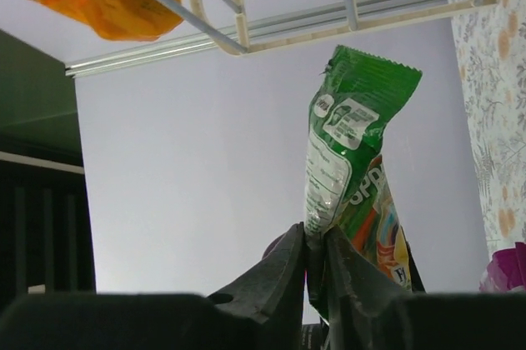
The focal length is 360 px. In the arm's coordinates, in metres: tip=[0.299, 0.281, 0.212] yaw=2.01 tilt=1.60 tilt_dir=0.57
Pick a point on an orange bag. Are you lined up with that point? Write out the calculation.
Orange bag: at (126, 17)
Spot straight below the gripper: right of the image
Offset right in the image ≈ 0.014 m, ignoring height (the point only appears left of the landing spot because of the viewpoint)
Offset up in the image ≈ -0.242 m
Image right, in the arm's axes = (cos(yaw), sin(yaw)) = (cos(2.01), sin(2.01)) = (-0.425, 0.905)
Image up, in the arm's axes = (-sin(yaw), cos(yaw)) = (-0.905, -0.425)
Move = offset right · image right + offset up · image up = 0.014 · (-0.425, 0.905) + (-0.242) · (-0.905, -0.425) = (0.213, 0.116) m
New position = tip + move = (0.299, 0.281) + (0.213, 0.116) = (0.512, 0.397) m
Length of the move = √(0.213² + 0.116²) = 0.243 m
Lined up (within 0.02 m)? 0.243 ≥ 0.02, so no
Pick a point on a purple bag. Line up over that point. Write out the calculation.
Purple bag: at (521, 269)
Spot straight below the gripper: right of the image
Offset right in the image ≈ 0.262 m, ignoring height (the point only appears left of the landing spot because of the viewpoint)
Offset up in the image ≈ -0.060 m
Image right, in the arm's axes = (cos(yaw), sin(yaw)) = (cos(2.01), sin(2.01)) = (-0.425, 0.905)
Image up, in the arm's axes = (-sin(yaw), cos(yaw)) = (-0.905, -0.425)
Move = offset right · image right + offset up · image up = 0.262 · (-0.425, 0.905) + (-0.060) · (-0.905, -0.425) = (-0.057, 0.263) m
New position = tip + move = (0.299, 0.281) + (-0.057, 0.263) = (0.242, 0.544) m
Length of the move = √((-0.057)² + 0.263²) = 0.269 m
Lined up before the move (within 0.02 m)? 0.269 ≥ 0.02, so no
